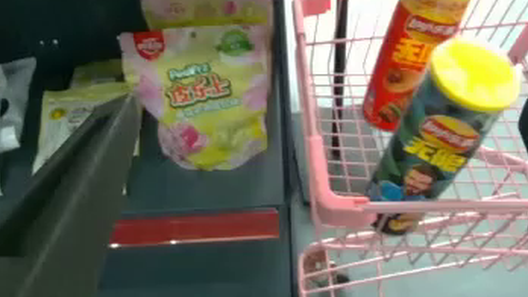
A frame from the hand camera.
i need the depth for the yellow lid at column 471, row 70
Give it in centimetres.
The yellow lid at column 471, row 70 appears at a camera distance of 36.8 cm.
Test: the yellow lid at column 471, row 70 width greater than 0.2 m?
No
